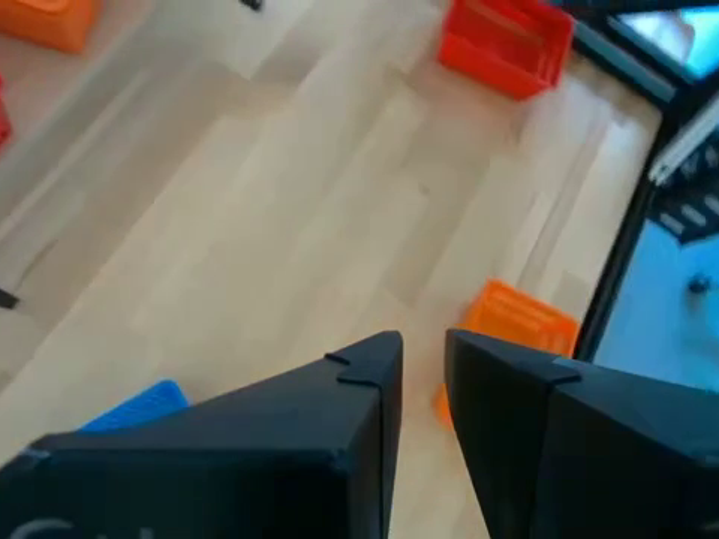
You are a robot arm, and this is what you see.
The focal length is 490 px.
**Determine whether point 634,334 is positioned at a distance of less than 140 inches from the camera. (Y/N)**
Y

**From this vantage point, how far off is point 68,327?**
441 millimeters

